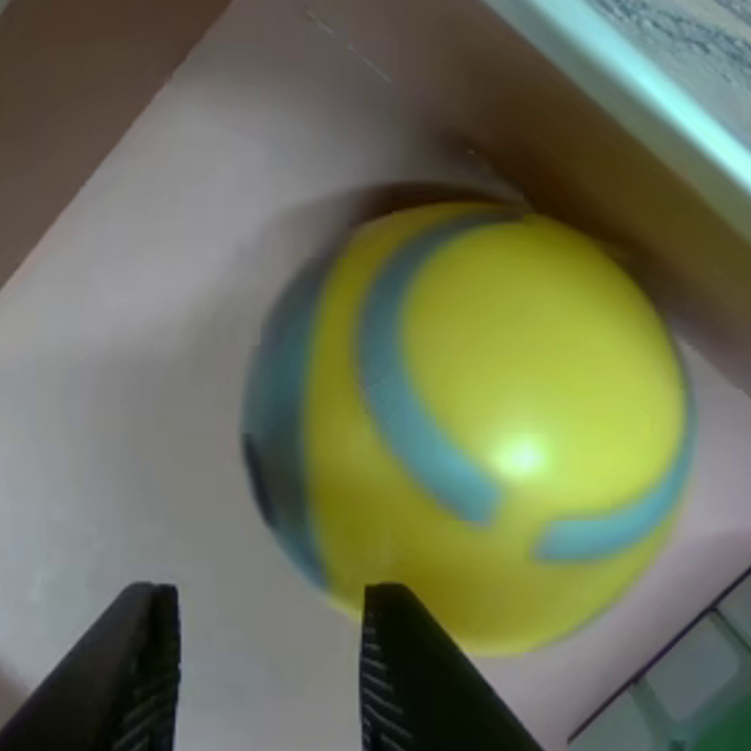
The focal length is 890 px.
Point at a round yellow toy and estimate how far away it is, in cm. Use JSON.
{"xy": [470, 412], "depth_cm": 10.7}
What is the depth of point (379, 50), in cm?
13.7
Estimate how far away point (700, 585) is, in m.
0.157
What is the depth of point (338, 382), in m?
0.116
